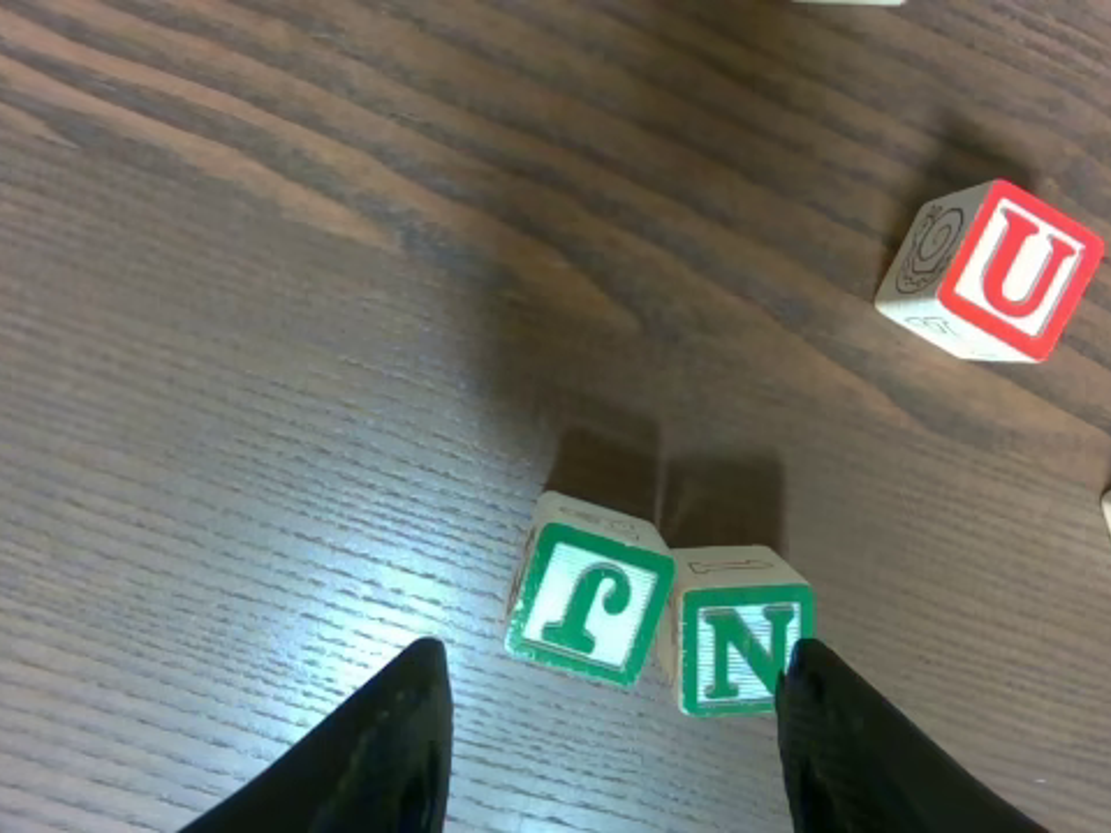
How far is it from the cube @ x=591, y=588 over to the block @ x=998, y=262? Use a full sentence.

In the real scene, the cube @ x=591, y=588 and the block @ x=998, y=262 are separated by 4 inches, point to point.

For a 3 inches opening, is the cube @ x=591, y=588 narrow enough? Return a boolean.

True

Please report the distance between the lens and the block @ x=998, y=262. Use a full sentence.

The distance from the camera to the block @ x=998, y=262 is 6 inches.

